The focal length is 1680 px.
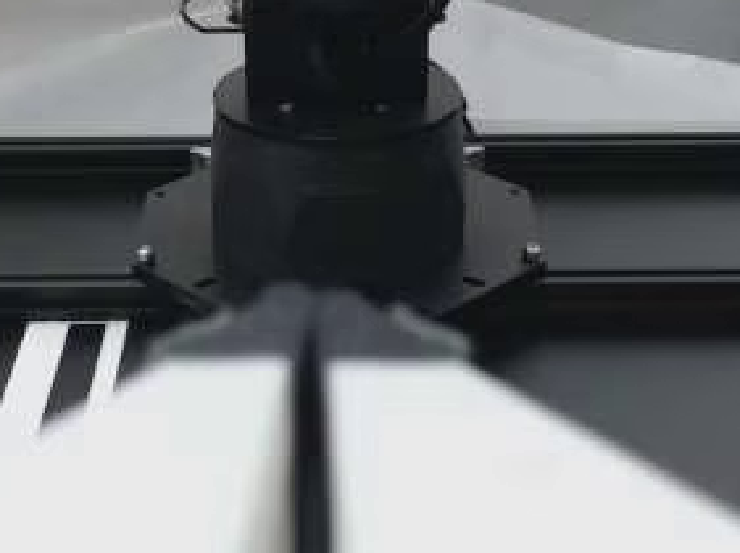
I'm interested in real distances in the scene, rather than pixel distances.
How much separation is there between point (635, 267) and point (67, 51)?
16.42 inches

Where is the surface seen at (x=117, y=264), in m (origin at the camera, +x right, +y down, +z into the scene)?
(-0.121, -0.006, 0.798)

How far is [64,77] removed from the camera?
3.335 ft

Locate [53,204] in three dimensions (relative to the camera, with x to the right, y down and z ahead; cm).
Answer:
(-16.2, -3.7, 85.5)

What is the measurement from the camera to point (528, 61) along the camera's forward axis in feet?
3.420

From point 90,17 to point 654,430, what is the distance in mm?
492

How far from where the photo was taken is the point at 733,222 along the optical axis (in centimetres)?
84.5

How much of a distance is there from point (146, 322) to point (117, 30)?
32.3 cm

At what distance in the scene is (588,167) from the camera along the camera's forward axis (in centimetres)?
89.5

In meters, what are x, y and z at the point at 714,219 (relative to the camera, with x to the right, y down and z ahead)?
(0.172, -0.028, 0.847)

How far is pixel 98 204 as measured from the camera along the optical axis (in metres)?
0.855

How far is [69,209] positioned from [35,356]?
14.7 cm

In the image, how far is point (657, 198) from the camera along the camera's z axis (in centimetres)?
86.9

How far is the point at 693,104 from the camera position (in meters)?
1.004

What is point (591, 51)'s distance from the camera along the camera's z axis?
41.42 inches

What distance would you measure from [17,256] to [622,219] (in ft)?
0.985

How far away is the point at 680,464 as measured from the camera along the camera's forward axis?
0.650 metres
